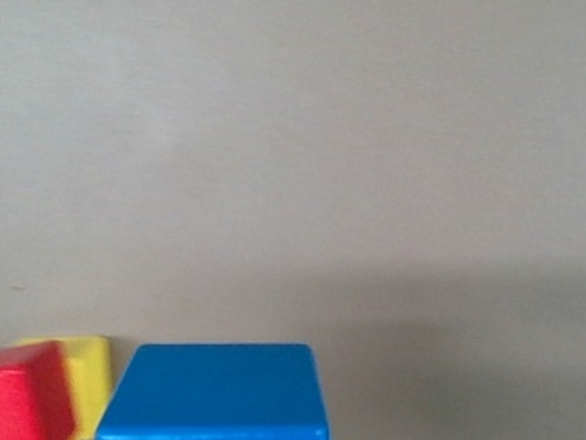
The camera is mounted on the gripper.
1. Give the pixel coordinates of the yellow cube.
(91, 371)
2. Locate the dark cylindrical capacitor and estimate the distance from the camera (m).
Not visible.
